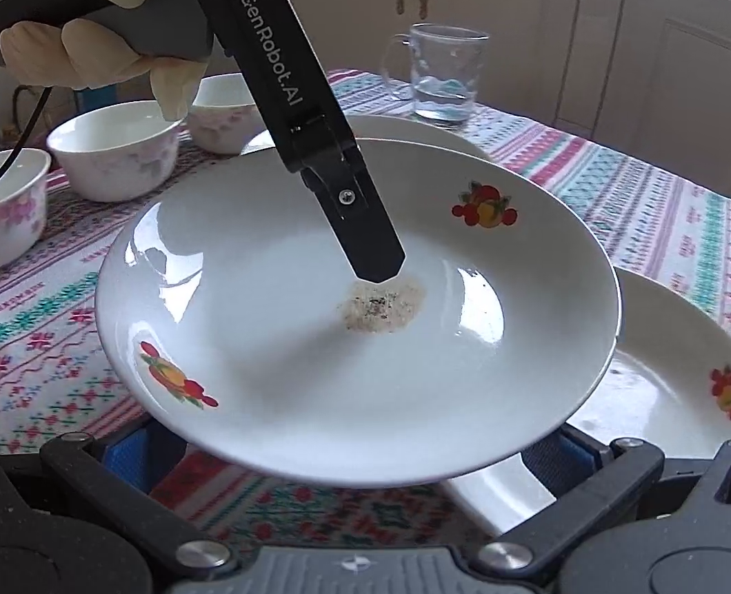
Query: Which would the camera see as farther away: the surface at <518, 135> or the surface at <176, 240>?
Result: surface at <518, 135>
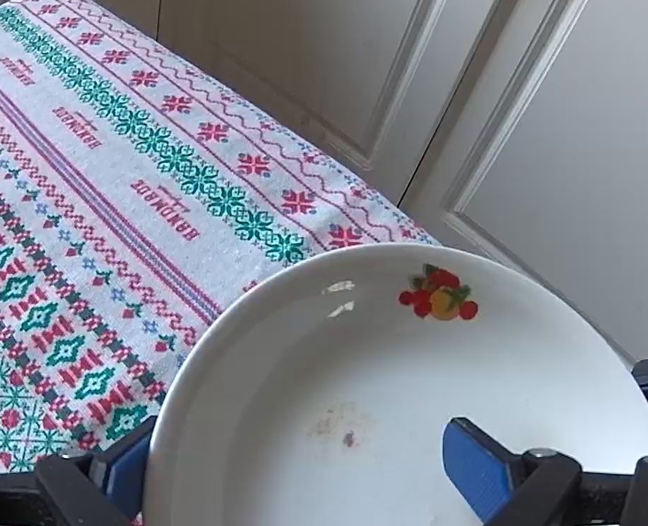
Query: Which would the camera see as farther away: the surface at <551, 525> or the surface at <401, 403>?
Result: surface at <401, 403>
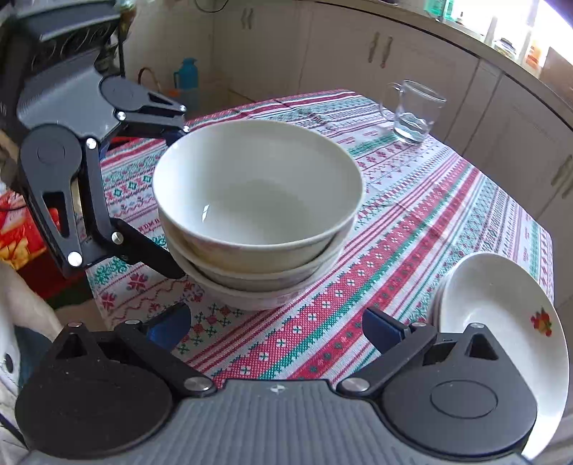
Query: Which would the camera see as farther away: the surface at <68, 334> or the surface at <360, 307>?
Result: surface at <360, 307>
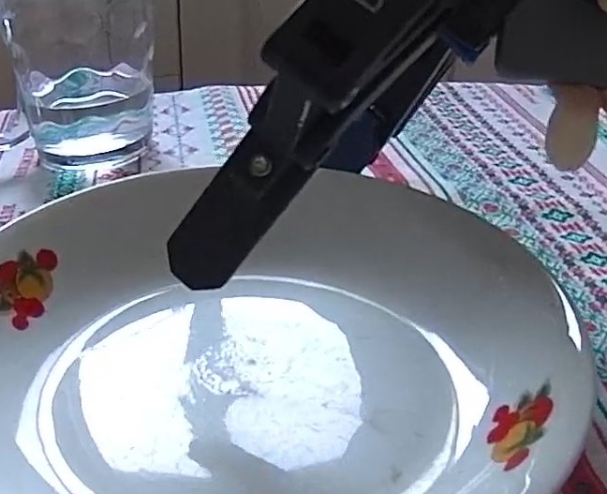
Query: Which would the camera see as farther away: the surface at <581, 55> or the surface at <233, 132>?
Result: surface at <233, 132>
